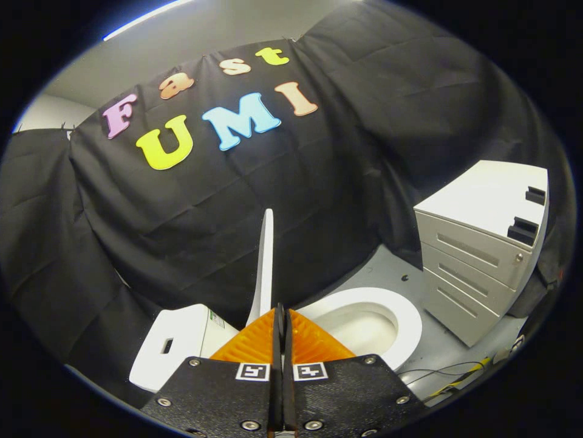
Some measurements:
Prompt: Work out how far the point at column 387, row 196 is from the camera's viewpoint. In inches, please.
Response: Estimated at 47.9 inches.

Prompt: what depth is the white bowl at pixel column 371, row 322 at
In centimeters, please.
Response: 44.1 centimeters or so.

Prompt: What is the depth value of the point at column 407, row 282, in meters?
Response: 1.006 meters or so.

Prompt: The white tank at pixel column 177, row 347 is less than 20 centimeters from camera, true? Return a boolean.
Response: false

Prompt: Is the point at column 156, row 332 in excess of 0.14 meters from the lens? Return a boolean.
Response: true

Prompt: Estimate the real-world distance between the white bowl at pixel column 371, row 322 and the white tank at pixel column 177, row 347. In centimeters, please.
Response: Just about 49.5 centimeters.

